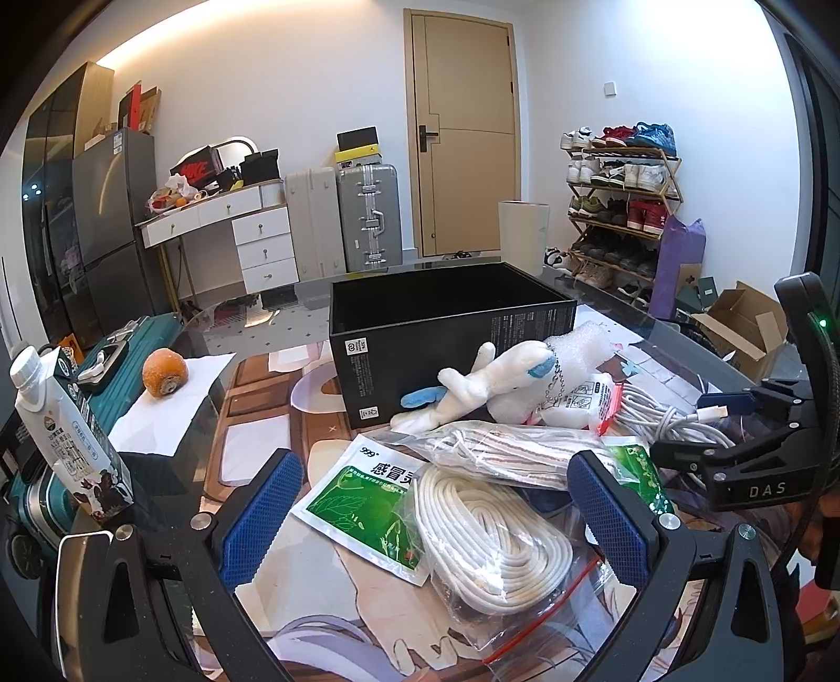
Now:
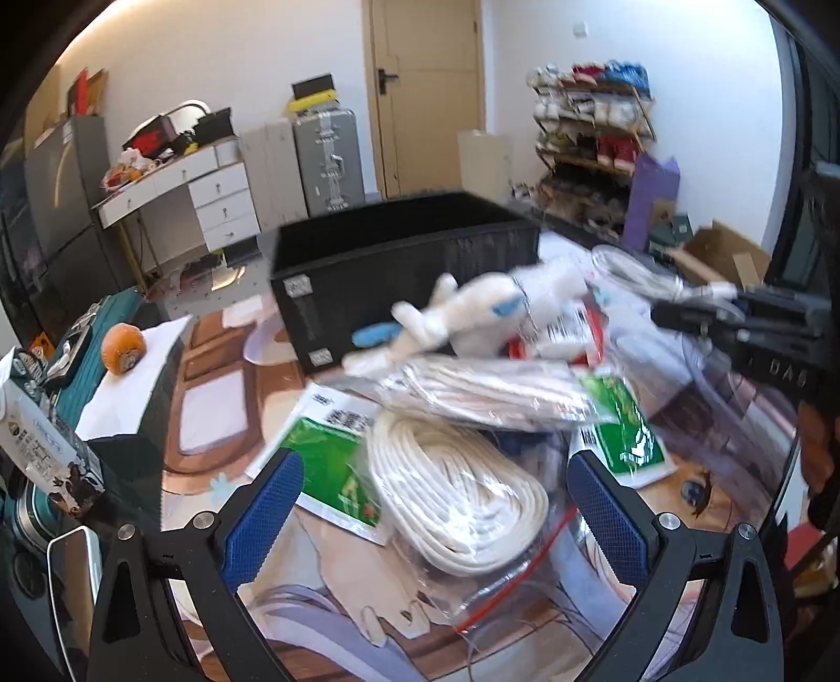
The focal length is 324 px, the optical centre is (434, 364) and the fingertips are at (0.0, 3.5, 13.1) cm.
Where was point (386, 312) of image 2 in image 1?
[433, 378]
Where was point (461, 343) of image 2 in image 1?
[498, 405]
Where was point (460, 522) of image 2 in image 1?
[494, 568]
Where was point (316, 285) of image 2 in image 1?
[371, 346]
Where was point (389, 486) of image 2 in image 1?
[433, 533]
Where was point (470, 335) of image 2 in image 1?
[507, 396]
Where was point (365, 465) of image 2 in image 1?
[411, 513]
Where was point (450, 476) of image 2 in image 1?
[486, 528]
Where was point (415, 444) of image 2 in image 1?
[457, 498]
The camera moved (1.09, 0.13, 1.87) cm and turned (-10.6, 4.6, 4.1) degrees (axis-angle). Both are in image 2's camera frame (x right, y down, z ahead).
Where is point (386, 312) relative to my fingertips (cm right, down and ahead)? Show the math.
Same point in image 1: (433, 378)
Lens distortion: small
With the camera's turn undone = (433, 378) rotated by (10.6, -4.6, -4.1) degrees = (406, 319)
Parallax in x = 406 - 386 = 20 px
Pixels from centre = 406 - 434 = -28 px
Depth = (focal length * move right - pixels from centre * move ahead) / parallax = (324 * 1.09 - (-28) * 1.87) / 20 = (353.16 - (-52.36)) / 20 = 405.52 / 20 = 20.3 cm
Right of the camera = (x - centre x) * depth / focal length = (386 - 434) * 20.3 / 324 = -3.0 cm
Down from the camera = (y - centre y) * depth / focal length = (312 - 364) * 20.3 / 324 = -3.3 cm
From the fingertips = (right, down, depth) - fingertips = (-3.0, -3.3, 20.3) - (0.0, 3.5, 13.1) = (-3.0, -6.8, 7.2) cm
Between the fingers? no
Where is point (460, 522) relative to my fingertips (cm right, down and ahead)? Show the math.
Same point in image 1: (494, 568)
Lens distortion: too large to triangulate
Depth by eye ~ 11.2 cm
Right of the camera ~ 1.0 cm
Down from the camera ~ 6.0 cm
From the fingertips = (right, down, depth) - fingertips = (1.0, 6.0, 11.2) - (0.0, 3.5, 13.1) = (1.0, 2.5, -1.9) cm
Between the fingers? no
